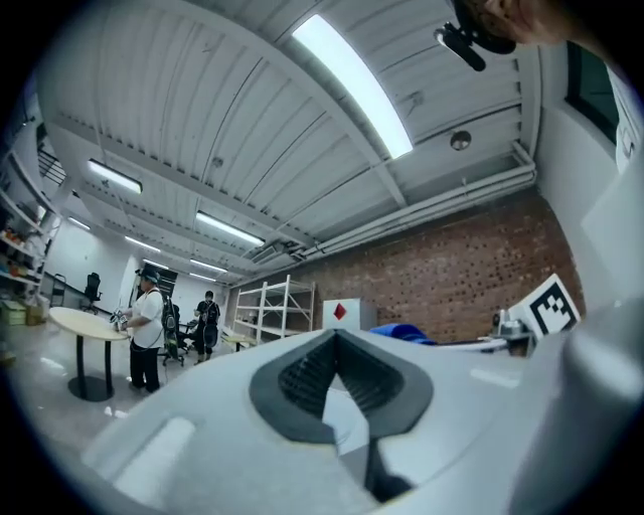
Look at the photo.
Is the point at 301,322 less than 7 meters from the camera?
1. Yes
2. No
1
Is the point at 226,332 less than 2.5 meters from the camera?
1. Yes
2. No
2
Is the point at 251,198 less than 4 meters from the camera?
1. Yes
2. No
1
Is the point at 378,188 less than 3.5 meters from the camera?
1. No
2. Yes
2
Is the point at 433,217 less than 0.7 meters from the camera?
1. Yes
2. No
2
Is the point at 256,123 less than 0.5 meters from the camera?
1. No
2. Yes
1
